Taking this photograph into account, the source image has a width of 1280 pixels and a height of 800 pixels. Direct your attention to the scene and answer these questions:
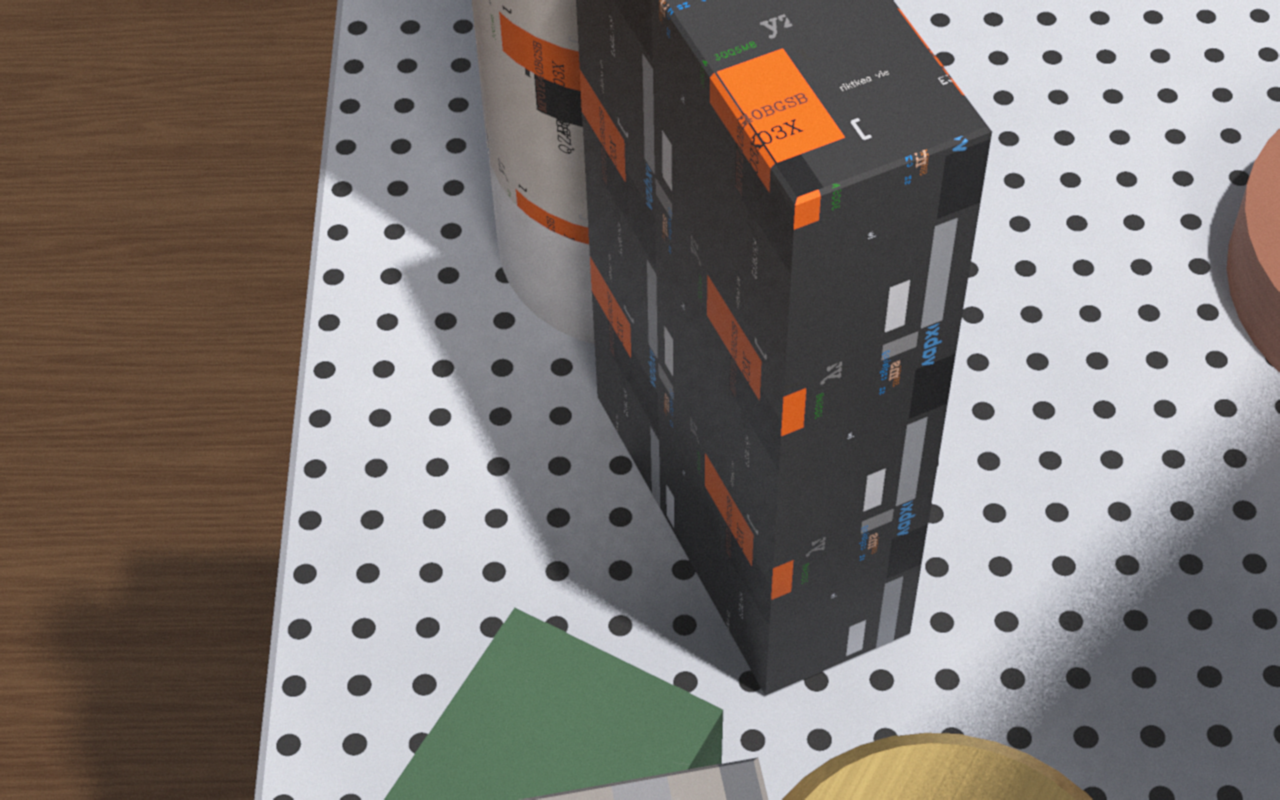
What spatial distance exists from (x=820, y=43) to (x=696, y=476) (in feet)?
0.439

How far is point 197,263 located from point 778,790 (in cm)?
123.4

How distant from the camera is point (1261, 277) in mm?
560

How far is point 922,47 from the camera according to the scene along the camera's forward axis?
397 millimetres

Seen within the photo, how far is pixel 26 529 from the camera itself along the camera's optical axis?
5.052 ft

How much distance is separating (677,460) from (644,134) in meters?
0.096

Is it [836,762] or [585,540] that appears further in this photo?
[585,540]

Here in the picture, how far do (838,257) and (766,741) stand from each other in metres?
0.155

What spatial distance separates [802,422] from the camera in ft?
1.417

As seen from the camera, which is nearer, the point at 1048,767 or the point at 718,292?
the point at 1048,767

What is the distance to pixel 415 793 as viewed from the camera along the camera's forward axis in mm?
466

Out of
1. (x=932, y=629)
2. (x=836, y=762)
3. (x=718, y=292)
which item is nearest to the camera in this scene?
(x=836, y=762)

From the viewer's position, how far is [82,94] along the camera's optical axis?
1.771 meters

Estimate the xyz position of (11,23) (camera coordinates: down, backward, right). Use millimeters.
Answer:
(-301, -1817, -502)

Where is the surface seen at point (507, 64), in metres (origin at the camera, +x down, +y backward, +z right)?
(-0.075, -0.510, -0.030)

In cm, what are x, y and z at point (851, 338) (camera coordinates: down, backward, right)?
(-1.1, -41.7, 3.9)

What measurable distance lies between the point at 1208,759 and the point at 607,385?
0.541 feet

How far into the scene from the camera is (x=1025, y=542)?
1.776ft

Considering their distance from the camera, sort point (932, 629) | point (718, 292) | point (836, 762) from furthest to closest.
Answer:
point (932, 629)
point (718, 292)
point (836, 762)

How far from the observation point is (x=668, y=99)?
42.1cm

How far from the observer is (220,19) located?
5.959 feet

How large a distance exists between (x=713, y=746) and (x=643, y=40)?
0.153m

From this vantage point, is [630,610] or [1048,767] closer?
[1048,767]
